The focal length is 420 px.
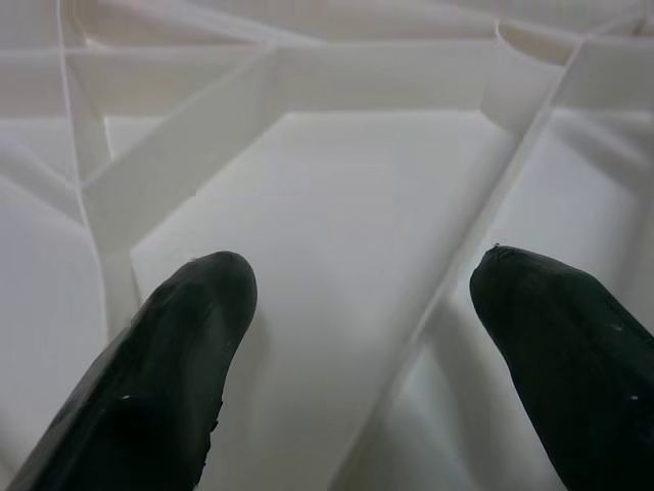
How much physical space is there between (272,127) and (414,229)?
3.37 inches

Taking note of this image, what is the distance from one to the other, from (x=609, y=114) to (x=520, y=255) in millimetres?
146

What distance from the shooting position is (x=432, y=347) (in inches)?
4.72

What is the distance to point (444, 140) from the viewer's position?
178 millimetres

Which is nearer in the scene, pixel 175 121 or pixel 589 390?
pixel 589 390

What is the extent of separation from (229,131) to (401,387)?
0.414ft

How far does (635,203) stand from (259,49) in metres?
0.17

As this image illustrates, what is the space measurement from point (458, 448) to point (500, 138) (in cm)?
12.7

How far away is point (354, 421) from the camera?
4.23 inches

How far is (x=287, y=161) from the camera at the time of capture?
0.18m

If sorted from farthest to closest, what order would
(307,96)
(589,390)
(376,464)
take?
(307,96), (376,464), (589,390)

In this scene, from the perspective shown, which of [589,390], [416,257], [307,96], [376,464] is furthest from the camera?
[307,96]

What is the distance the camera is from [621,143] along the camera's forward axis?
17.5 centimetres

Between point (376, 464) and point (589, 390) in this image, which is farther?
point (376, 464)

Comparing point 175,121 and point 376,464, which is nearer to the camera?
point 376,464

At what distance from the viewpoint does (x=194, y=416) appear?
2.63 inches

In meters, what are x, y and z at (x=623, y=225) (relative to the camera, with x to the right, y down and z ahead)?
(0.109, -0.008, 0.151)

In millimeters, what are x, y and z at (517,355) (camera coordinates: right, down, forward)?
(38, 22, 82)

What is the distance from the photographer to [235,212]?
16.1 cm

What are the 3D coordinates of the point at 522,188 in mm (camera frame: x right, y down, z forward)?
(77, -23, 164)

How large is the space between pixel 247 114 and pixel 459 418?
0.481 ft

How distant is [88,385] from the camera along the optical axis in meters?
0.06

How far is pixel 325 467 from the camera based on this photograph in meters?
0.10
